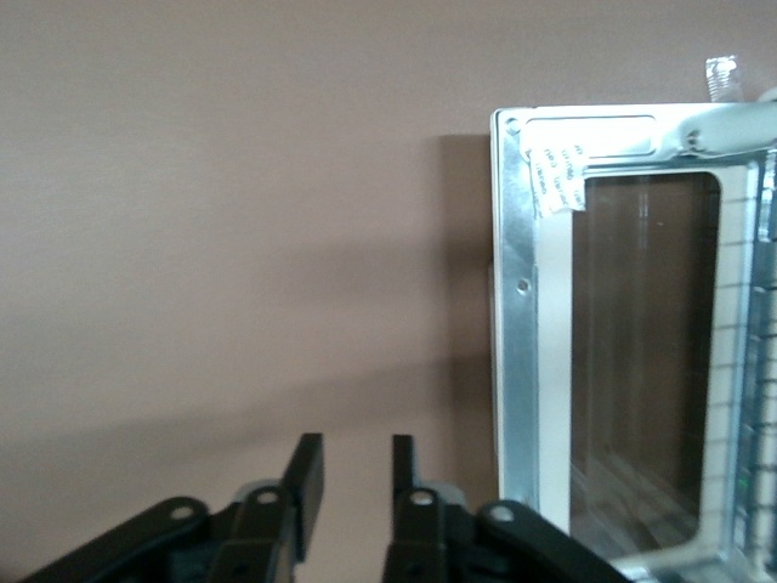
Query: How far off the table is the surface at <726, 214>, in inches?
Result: 1.1 inches
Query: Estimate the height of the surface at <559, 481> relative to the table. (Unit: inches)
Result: 1.5 inches
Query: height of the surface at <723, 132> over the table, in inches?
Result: 2.1 inches
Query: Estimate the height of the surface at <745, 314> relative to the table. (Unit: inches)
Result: 1.4 inches
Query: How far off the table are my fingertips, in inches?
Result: 4.3 inches
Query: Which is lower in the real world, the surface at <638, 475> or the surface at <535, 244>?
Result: the surface at <638, 475>
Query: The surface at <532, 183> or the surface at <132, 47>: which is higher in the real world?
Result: the surface at <532, 183>
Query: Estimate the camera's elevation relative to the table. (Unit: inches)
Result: 10.0 inches
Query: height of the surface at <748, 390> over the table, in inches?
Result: 1.5 inches
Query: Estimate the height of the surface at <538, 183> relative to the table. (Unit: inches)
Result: 2.3 inches
